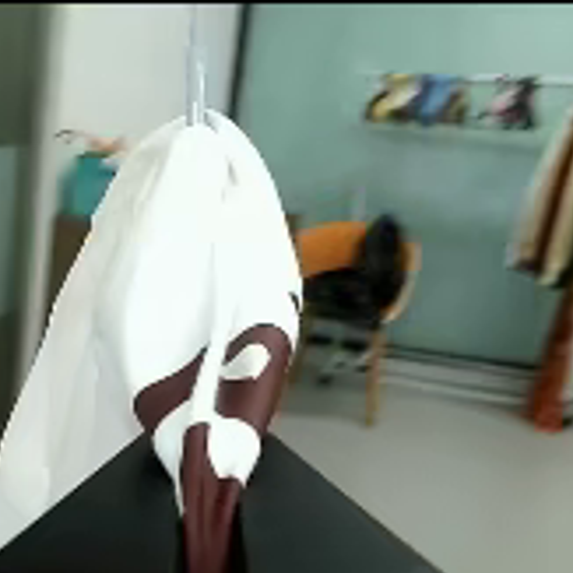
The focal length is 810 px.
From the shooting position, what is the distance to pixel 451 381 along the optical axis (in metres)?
3.66

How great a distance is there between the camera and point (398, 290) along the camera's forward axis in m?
3.21

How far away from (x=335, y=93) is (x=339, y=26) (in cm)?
25.8

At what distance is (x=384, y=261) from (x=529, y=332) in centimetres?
74.5

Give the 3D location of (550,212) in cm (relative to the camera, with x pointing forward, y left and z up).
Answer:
(306.3, -94.6, 26.3)

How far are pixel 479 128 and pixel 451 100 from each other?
0.515ft

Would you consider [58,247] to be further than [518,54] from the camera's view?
No

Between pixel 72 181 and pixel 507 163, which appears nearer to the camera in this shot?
pixel 72 181

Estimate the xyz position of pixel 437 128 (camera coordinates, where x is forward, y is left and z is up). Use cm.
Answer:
(336.5, -59.9, 63.1)

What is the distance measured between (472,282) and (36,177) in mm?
1976

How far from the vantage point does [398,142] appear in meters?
3.41

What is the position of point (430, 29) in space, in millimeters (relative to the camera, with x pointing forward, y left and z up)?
(3299, -553, 997)

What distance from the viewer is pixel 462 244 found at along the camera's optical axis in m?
3.42

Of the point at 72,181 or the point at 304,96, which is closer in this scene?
the point at 72,181

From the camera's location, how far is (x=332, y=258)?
3.08 meters

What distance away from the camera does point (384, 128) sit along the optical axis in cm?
341.5

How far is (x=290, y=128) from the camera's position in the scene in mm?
3517

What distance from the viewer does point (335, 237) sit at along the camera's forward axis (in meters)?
3.10

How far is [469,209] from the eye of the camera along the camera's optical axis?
3.39 metres

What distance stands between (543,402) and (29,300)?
86.15 inches

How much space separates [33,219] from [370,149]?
1.70 meters
